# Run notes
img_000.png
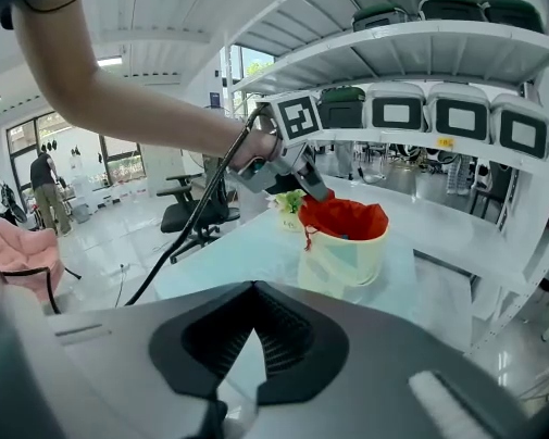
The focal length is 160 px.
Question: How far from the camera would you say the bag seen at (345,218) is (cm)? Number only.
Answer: 41.0

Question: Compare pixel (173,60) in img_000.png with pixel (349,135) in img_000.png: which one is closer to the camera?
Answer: pixel (349,135) in img_000.png

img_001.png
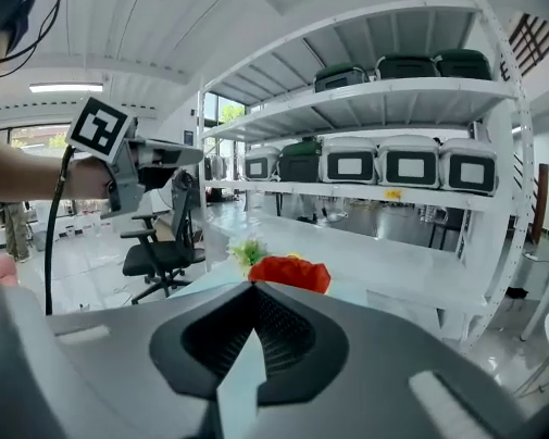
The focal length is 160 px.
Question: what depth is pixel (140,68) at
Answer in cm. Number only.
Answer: 130.4

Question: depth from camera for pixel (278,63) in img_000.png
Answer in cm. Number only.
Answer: 67.9

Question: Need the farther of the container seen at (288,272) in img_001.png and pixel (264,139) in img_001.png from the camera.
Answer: pixel (264,139) in img_001.png

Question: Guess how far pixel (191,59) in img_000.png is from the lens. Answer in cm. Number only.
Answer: 207.2

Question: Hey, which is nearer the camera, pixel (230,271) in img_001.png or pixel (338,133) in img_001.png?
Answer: pixel (230,271) in img_001.png

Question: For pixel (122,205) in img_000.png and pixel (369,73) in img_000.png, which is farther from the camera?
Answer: pixel (122,205) in img_000.png

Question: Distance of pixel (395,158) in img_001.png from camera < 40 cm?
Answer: no

